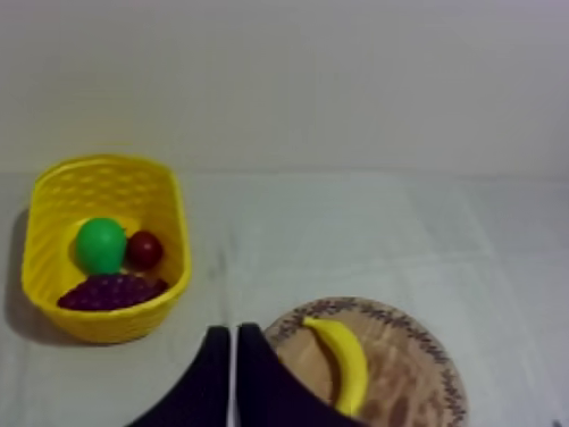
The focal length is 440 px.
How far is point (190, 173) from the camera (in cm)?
74.8
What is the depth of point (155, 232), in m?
0.615
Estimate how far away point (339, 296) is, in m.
0.621
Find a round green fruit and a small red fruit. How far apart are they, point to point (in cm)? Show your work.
Round green fruit: pixel (100, 244), depth ≈ 55.5 cm
Small red fruit: pixel (144, 249), depth ≈ 57.9 cm
Gap in the image plane ≈ 5.5 cm
Depth gap = 57.9 - 55.5 = 2.4 cm
Total distance = sqrt(gap in the image plane^2 + depth gap^2) = sqrt(5.5^2 + 2.4^2) = 6.0 cm
